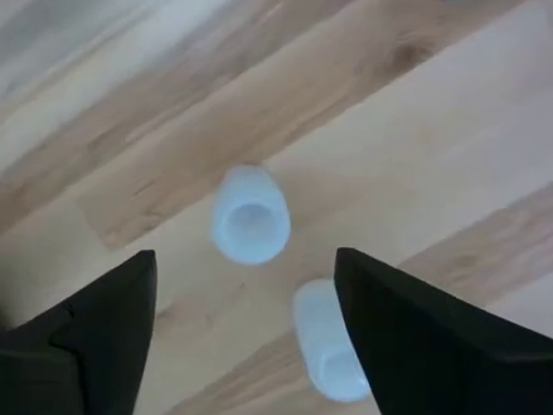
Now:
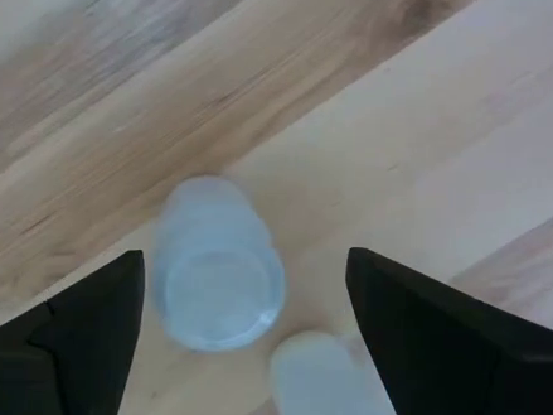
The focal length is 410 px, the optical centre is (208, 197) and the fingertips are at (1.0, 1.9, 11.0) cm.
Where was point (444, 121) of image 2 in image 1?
[422, 134]
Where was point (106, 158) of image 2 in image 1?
[186, 149]
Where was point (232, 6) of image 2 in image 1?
[275, 51]
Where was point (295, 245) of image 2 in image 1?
[309, 217]
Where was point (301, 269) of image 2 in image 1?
[314, 235]
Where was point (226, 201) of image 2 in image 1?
[260, 184]
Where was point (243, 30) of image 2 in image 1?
[282, 67]
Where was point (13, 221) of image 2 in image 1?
[122, 189]
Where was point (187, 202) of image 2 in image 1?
[233, 183]
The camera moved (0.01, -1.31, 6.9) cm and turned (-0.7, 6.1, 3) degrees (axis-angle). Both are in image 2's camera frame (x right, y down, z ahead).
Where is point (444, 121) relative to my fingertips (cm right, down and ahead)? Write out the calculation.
Same point in image 1: (422, 134)
Lens distortion: small
With the camera's turn undone = (422, 134) rotated by (0.7, -6.1, -3) degrees = (366, 122)
Parallax in x = 366 - 444 = -78 px
Pixels from centre = 366 - 208 = 158 px
Depth = (focal length * move right - pixels from centre * move ahead) / parallax = (410 * 0.01 - 158 * 6.9) / (-78) = (4.1 - 1090.2) / (-78) = -1086.1 / (-78) = 13.9 cm
Right of the camera = (x - centre x) * depth / focal length = (444 - 208) * 13.9 / 410 = 8.0 cm
Down from the camera = (y - centre y) * depth / focal length = (121 - 197) * 13.9 / 410 = -2.6 cm
From the fingertips = (right, down, depth) - fingertips = (8.0, -2.6, 13.9) - (1.0, 1.9, 11.0) = (7.0, -4.5, 2.9) cm
If I closed now, would that point be between the fingertips? no
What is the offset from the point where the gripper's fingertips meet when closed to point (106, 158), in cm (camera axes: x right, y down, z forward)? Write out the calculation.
Same point in image 1: (186, 149)
Lens distortion: small
With the camera's turn undone = (186, 149) rotated by (0.7, -6.1, -3) degrees = (139, 146)
Parallax in x = 139 - 106 = 33 px
Pixels from centre = 139 - 208 = -69 px
Depth = (focal length * move right - pixels from centre * move ahead) / parallax = (410 * 0.01 - (-69) * 6.9) / 33 = (4.1 - (-476.1)) / 33 = 480.2 / 33 = 14.6 cm
Right of the camera = (x - centre x) * depth / focal length = (106 - 208) * 14.6 / 410 = -3.6 cm
Down from the camera = (y - centre y) * depth / focal length = (158 - 197) * 14.6 / 410 = -1.4 cm
From the fingertips = (right, down, depth) - fingertips = (-3.6, -1.4, 14.6) - (1.0, 1.9, 11.0) = (-4.6, -3.3, 3.6) cm
If I closed now, would that point be between the fingertips? no
